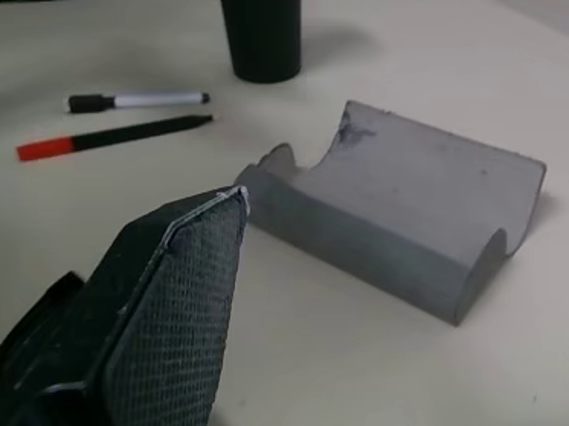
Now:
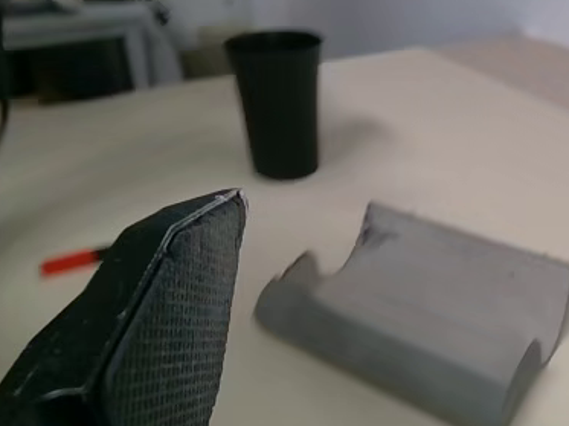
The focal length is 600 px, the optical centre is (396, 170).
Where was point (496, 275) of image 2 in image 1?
[469, 173]
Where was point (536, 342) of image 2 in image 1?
[501, 231]
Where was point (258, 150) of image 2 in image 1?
[237, 51]
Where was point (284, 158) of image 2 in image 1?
[264, 60]
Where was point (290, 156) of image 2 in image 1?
[271, 58]
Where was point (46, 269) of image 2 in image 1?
[23, 154]
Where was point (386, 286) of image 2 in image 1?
[360, 180]
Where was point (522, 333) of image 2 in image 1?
[488, 224]
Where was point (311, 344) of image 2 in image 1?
[283, 228]
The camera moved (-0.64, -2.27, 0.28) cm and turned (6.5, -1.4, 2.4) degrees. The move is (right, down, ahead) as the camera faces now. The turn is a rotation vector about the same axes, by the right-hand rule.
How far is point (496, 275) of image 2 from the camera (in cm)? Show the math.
Match in image 1: (469, 173)
Lens distortion: small
With the camera's turn undone = (469, 173) rotated by (-6.5, 1.4, -2.4) degrees = (486, 238)
Disparity in y = 238 - 275 = -37 px
Pixels from centre = 238 - 170 = 68 px
Depth = (focal length * move down - pixels from centre * move ahead) / disparity = (600 * (-2.27) - 68 * 0.28) / (-37) = (-1362 - 19.04) / (-37) = -1381.04 / (-37) = 37.3 cm
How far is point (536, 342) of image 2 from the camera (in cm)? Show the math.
Match in image 1: (501, 231)
Lens distortion: small
With the camera's turn undone = (501, 231) rotated by (-6.5, 1.4, -2.4) degrees = (522, 296)
Disparity in y = 296 - 342 = -46 px
Pixels from centre = 296 - 170 = 126 px
Depth = (focal length * move down - pixels from centre * move ahead) / disparity = (600 * (-2.27) - 126 * 0.28) / (-46) = (-1362 - 35.28) / (-46) = -1397.28 / (-46) = 30.4 cm
